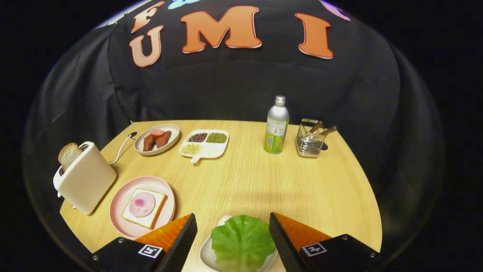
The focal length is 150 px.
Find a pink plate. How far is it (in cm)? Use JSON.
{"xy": [120, 203], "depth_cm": 28.8}
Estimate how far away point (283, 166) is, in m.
0.395
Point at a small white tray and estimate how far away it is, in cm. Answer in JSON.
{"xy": [208, 256], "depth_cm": 20.9}
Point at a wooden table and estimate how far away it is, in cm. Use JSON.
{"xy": [256, 182], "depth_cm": 36.2}
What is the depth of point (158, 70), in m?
0.605
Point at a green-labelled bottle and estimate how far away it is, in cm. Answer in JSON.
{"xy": [276, 126], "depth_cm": 36.5}
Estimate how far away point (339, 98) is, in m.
0.489
